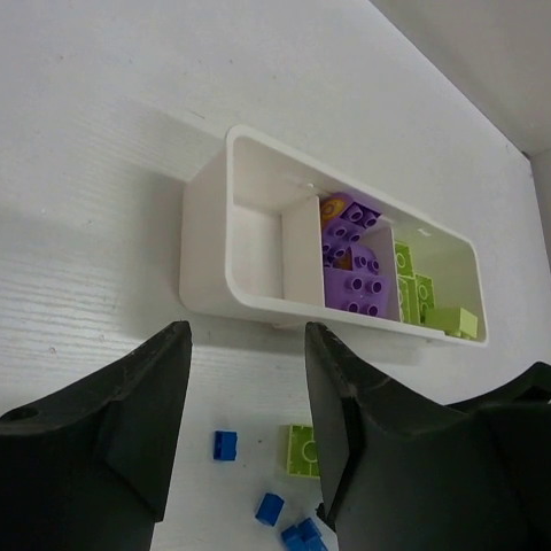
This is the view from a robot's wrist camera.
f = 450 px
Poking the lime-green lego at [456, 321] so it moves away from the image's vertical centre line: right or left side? Left
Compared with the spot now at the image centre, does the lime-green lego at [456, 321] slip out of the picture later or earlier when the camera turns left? Earlier
